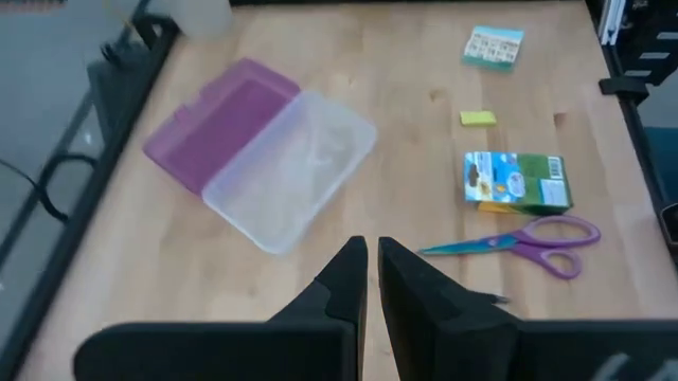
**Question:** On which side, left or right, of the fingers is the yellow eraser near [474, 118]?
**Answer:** Right.

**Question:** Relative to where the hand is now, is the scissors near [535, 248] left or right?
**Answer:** Right.

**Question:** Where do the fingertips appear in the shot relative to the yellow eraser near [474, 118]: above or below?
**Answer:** Below.

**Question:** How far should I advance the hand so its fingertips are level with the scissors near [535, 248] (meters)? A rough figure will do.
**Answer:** Around 0.25 meters.

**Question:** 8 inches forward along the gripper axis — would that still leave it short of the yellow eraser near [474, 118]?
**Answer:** Yes.

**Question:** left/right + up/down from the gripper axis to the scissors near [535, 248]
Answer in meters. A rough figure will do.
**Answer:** 0.21 meters to the right; 0.14 meters down.

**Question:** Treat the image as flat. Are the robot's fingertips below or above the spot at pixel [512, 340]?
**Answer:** Above.

